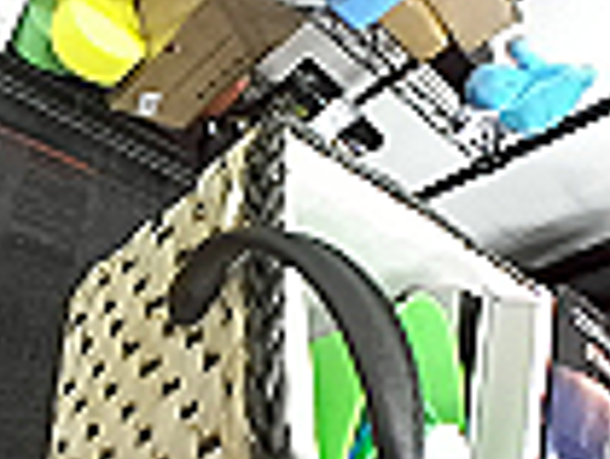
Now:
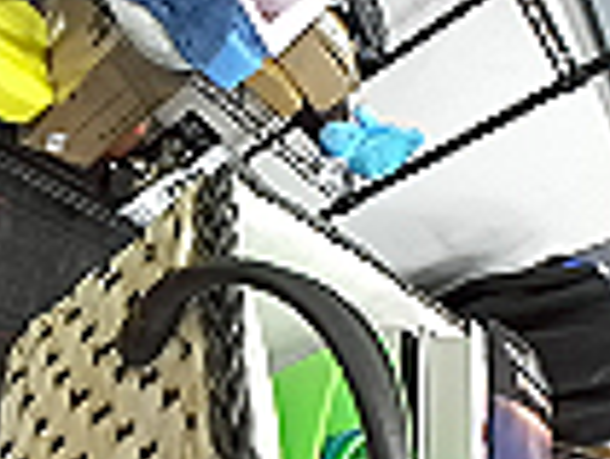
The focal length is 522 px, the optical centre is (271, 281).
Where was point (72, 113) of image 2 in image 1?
[168, 68]
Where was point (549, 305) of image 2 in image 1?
out of view
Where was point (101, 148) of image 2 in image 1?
[198, 107]
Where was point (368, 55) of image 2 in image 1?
out of view
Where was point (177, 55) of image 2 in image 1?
out of view
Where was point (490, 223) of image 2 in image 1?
out of view
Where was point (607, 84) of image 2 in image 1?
out of view
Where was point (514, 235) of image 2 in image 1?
out of view
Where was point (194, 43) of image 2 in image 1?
out of view
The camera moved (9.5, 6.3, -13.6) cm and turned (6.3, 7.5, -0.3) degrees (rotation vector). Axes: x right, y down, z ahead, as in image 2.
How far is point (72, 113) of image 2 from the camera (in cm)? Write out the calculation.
Match in image 1: (168, 68)
Lens distortion: small
With the camera's turn undone = (168, 68) rotated by (-6.3, -7.5, 0.3) degrees = (101, 126)
Disparity in x = 101 - 72 = 29 px
Pixels from centre = 101 - 271 = -170 px
Depth = (focal length × move right - pixels from centre × move ahead) / disparity = (522 × 9.5 - (-170) × (-13.6)) / 29 = (4959 - 2312) / 29 = 2647 / 29 = 91.3 cm
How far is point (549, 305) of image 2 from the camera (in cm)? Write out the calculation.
Match in image 1: out of view, so can't triangulate
Depth by eye ≈ 160.4 cm
